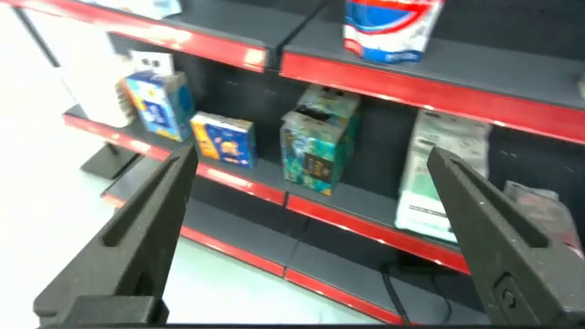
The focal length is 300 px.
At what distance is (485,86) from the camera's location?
0.412 metres

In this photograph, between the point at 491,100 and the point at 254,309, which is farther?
the point at 254,309

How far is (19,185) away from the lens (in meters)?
1.398

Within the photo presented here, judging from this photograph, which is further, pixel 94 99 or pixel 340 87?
pixel 94 99

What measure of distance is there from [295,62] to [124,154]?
1.332m

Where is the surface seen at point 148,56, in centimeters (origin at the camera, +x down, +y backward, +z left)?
(-29.7, -78.4, 37.6)

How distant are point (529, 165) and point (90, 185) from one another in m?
1.681

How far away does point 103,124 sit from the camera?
0.946 meters

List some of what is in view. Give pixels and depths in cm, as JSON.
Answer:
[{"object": "smaller blue-and-yellow box", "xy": [222, 140], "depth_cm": 77.4}, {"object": "teal box", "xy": [318, 140], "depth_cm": 64.2}, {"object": "blue box", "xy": [154, 99], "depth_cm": 80.5}]

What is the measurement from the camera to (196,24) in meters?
0.537

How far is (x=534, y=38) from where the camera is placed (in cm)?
51.4

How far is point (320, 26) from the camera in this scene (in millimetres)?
544

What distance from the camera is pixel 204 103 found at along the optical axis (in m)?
1.047

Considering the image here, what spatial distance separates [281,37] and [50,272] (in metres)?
1.230

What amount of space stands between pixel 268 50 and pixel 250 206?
2.485 feet

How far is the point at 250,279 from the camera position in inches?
42.63

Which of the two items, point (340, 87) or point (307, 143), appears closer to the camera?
point (340, 87)

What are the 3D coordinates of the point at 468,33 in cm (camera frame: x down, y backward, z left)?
(-24.2, -52.9, -31.4)
